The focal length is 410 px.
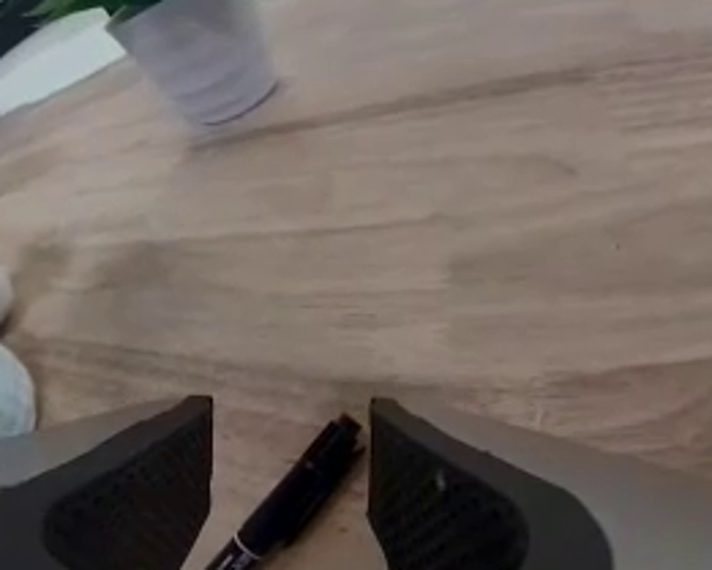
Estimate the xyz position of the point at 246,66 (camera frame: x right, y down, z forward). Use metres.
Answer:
(-0.069, -0.143, 0.238)

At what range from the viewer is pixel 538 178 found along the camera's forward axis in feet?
0.532

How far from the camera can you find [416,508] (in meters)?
0.094

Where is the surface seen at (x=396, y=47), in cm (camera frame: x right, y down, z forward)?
(3.2, -15.8, 25.0)

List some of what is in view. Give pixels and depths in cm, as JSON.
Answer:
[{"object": "black pen", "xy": [282, 508], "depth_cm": 11.6}]

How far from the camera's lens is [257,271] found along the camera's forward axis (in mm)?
183

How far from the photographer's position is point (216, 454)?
0.142 metres

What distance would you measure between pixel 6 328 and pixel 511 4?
0.412 metres

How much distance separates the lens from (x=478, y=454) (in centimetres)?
8.6

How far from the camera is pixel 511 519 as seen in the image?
0.225 ft

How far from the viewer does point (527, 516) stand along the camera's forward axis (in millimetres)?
66

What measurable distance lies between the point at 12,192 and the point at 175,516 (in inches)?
18.37

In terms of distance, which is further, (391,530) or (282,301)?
(282,301)

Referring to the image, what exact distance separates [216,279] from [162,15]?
0.155m

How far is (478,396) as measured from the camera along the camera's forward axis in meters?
0.128

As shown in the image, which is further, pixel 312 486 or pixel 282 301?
pixel 282 301

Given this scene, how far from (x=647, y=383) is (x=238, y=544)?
125 mm

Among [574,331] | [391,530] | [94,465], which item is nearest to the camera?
[94,465]
